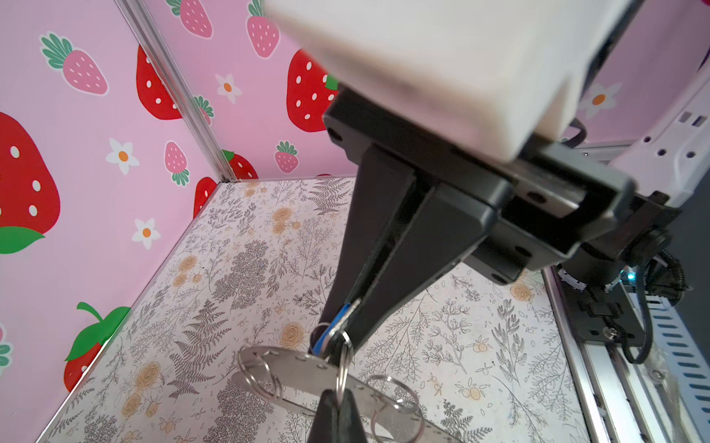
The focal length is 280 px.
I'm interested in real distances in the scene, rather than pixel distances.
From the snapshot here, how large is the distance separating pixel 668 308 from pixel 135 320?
0.827 meters

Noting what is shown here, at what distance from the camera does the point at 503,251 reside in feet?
0.419

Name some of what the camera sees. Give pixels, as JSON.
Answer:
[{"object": "close white housing", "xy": [426, 48]}, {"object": "keyring", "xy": [296, 369]}]

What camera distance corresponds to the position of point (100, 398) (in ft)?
1.289

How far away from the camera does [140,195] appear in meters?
0.570

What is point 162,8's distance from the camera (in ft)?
1.852

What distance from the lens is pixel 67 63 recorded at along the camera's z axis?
1.509 ft

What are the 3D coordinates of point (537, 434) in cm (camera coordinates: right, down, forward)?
(20.1, 22.0, 30.2)

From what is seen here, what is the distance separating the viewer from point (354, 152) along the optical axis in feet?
0.393

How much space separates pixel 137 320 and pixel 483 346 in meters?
0.592

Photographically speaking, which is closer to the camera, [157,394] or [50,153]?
[157,394]

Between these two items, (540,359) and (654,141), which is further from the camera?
(540,359)

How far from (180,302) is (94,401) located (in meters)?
0.179

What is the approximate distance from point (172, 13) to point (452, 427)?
2.682ft

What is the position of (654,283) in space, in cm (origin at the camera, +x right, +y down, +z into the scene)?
(40.7, 8.0, 40.0)

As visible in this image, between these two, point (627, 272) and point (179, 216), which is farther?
point (179, 216)

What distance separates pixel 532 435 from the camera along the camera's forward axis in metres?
0.301

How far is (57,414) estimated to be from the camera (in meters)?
0.394
